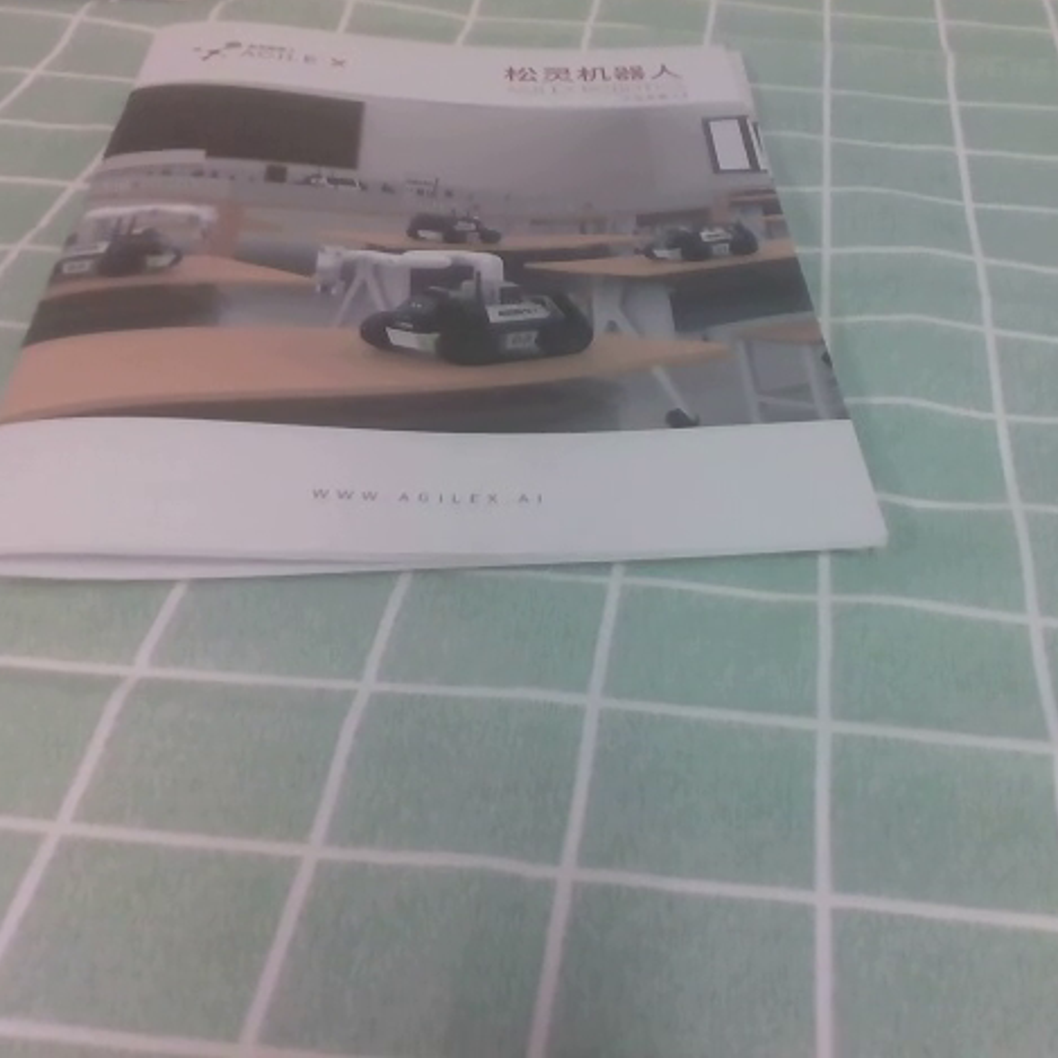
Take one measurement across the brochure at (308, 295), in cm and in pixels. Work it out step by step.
Actual size: about 20.8 cm
Endpoints: (41, 303), (803, 282)
Apparent size = sqrt((803 - 41)^2 + (303 - 282)^2) = 762 px
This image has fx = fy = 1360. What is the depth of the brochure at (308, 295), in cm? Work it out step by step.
Depth = focal length * actual size / apparent size = 1360 * 20.8 / 762 = 37.1 cm
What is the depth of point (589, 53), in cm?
51.2
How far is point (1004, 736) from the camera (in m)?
0.280
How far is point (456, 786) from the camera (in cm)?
26.5
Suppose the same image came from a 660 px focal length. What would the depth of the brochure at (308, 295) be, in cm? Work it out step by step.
Depth = focal length * actual size / apparent size = 660 * 20.8 / 762 = 18.0 cm
